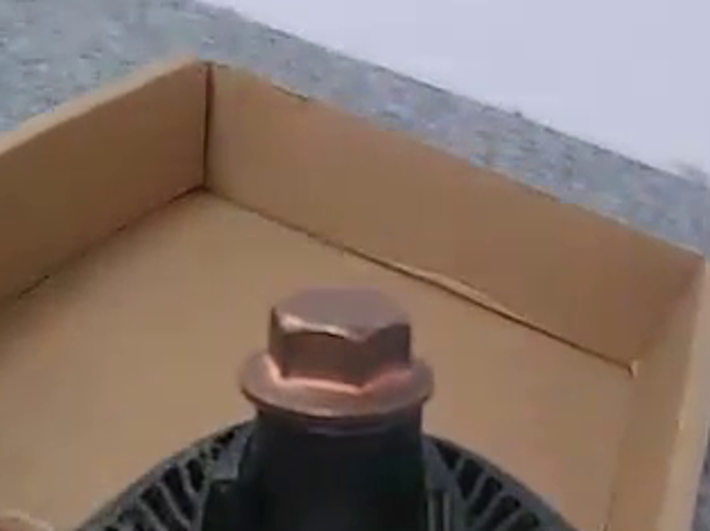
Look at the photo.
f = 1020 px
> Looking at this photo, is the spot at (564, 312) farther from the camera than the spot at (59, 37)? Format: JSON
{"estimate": false}
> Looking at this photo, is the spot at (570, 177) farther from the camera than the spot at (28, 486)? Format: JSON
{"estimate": true}
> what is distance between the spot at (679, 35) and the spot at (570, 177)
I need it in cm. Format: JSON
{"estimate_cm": 7.7}
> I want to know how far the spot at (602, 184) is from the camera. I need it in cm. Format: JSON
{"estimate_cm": 45.8}
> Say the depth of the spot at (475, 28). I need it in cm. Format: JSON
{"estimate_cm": 46.3}
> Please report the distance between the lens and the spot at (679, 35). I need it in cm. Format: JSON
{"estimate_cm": 43.1}
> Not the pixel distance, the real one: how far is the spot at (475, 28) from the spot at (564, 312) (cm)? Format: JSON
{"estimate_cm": 16.9}
